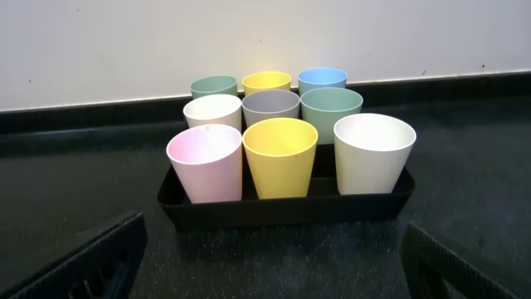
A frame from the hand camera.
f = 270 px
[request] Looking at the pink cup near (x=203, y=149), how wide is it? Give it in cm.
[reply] 7.0 centimetres
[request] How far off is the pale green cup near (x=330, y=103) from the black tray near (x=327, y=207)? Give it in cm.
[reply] 17.3 centimetres
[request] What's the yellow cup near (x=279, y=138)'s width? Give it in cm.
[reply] 6.7 centimetres
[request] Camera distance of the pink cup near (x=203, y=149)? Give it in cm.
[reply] 31.5 centimetres
